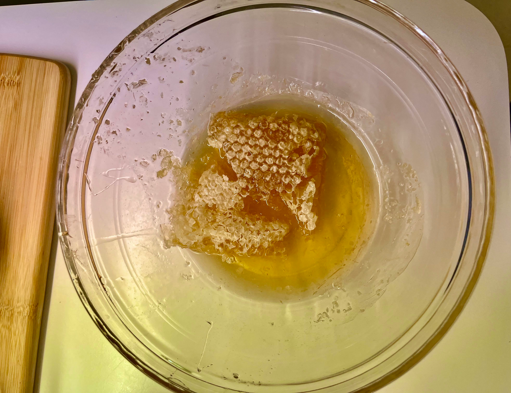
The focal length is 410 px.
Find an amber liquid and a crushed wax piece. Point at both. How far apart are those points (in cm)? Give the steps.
Amber liquid: at (327, 203), depth ≈ 19.5 cm
Crushed wax piece: at (216, 217), depth ≈ 19.3 cm
Offset in the image plane ≈ 5.4 cm
Depth offset = 19.5 − 19.3 = 0.2 cm
Distance = √(offset in the image plane² + depth offset²) = √(5.4² + 0.2²) = 5.4 cm
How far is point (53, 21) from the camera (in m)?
0.196
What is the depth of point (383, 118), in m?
0.185
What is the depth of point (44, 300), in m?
0.196
